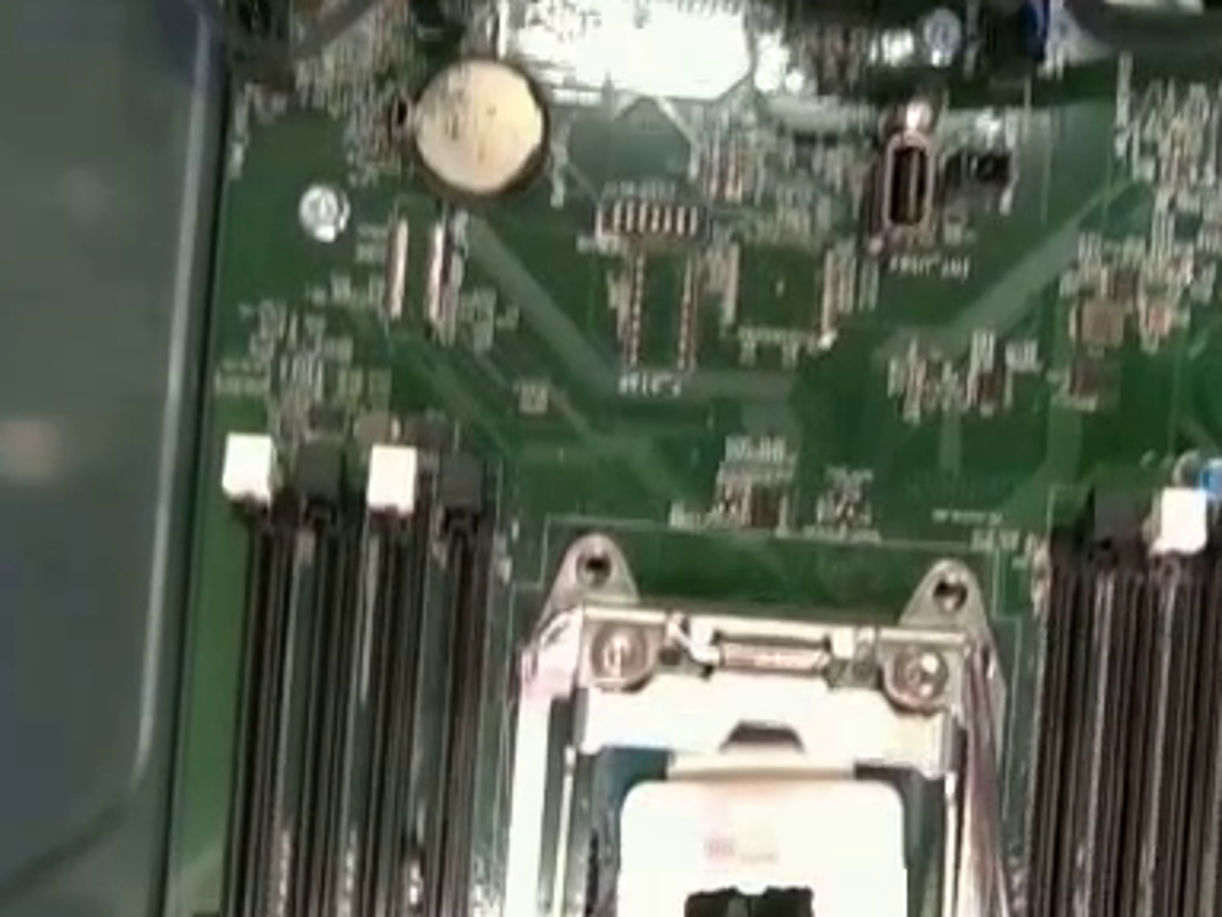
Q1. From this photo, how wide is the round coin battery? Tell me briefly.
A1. 20 mm wide.

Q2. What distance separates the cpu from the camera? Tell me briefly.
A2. I'd estimate 188 mm.

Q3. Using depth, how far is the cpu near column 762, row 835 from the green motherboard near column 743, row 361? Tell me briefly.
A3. Straight line: 72 mm.

